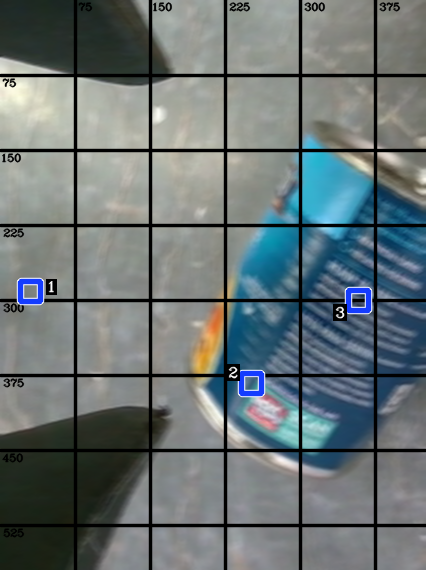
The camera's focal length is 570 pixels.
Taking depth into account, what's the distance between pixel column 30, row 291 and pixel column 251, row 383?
196 millimeters.
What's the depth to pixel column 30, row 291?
348 millimeters.
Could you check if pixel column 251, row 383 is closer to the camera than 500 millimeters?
Yes.
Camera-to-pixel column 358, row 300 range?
180 millimeters.
